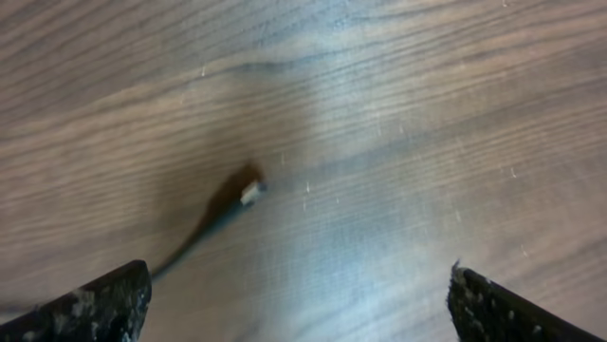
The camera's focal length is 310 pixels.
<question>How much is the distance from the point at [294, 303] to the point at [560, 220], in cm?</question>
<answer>~18.2 centimetres</answer>
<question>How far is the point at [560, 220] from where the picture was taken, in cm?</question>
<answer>Close to 19.9 centimetres.</answer>
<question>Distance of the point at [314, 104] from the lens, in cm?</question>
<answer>About 17.5 centimetres from the camera.</answer>
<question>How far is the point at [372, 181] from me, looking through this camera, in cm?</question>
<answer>The depth is 18.7 centimetres.</answer>
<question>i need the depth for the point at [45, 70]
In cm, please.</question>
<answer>It's roughly 16.4 centimetres from the lens.</answer>
